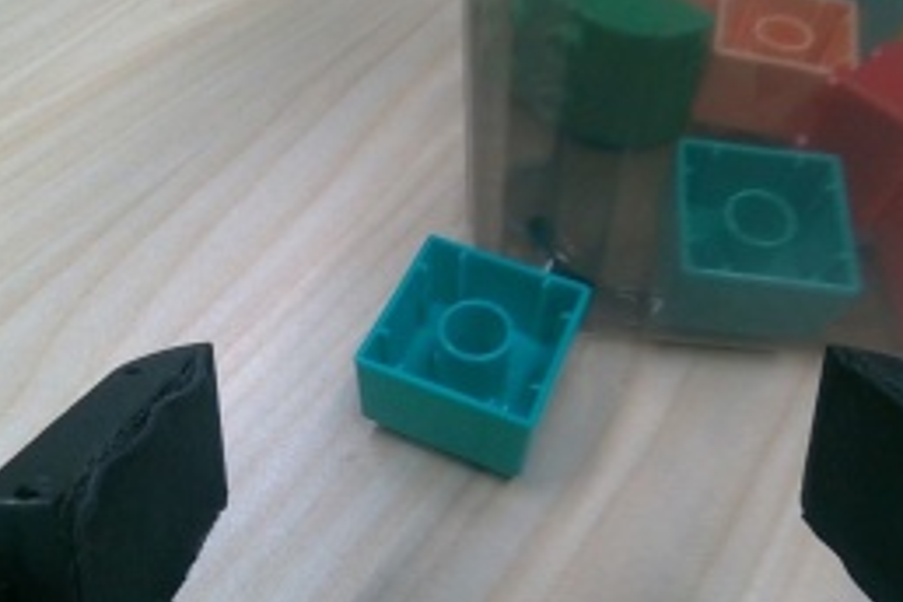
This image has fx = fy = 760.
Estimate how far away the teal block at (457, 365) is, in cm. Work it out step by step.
Physical size ≈ 3.7 cm
Edges: (424, 446), (502, 258)
Size in the image = √((502 - 424)² + (446 - 258)²) = 204 px
Depth = focal length × physical size / size in the image = 760 × 3.7 / 204 = 13.8 cm
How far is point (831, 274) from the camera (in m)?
0.137
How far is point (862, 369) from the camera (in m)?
0.085
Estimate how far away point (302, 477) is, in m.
0.139
